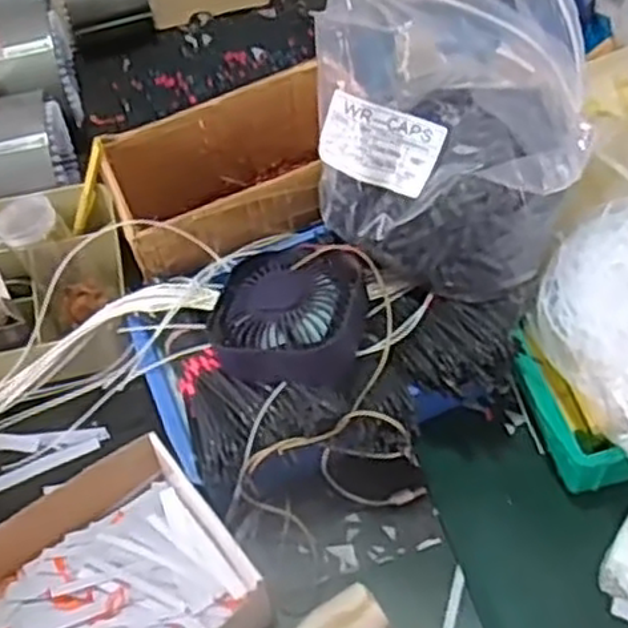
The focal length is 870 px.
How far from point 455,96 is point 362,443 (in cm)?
28.2

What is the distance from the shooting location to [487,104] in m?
0.67

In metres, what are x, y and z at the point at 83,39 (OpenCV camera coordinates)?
(-0.318, -0.379, 1.169)

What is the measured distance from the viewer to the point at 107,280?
87.4cm

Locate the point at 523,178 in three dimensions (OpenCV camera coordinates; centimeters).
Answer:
(16.2, -10.5, 67.4)

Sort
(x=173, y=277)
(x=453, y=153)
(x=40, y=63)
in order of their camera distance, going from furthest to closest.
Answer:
(x=40, y=63)
(x=173, y=277)
(x=453, y=153)

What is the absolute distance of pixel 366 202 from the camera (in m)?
0.71

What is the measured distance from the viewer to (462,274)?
0.72 metres

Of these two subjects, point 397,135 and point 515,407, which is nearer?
point 397,135

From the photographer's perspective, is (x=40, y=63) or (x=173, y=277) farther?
(x=40, y=63)

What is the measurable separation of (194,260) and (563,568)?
1.387 ft

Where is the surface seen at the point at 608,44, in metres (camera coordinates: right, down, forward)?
(0.319, -0.293, 0.944)

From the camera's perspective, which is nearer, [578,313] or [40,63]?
[578,313]

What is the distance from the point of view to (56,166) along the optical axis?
875mm

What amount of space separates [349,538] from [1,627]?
296 mm

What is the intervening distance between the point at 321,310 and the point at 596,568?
31.1 centimetres

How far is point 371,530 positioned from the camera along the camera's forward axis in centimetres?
75.9

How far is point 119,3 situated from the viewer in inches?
43.26

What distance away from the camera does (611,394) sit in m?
0.65

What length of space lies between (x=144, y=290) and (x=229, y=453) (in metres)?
0.18

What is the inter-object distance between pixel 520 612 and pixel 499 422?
0.17 meters

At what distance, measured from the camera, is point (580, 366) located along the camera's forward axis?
2.262ft

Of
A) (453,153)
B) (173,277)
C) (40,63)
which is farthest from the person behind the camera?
(40,63)
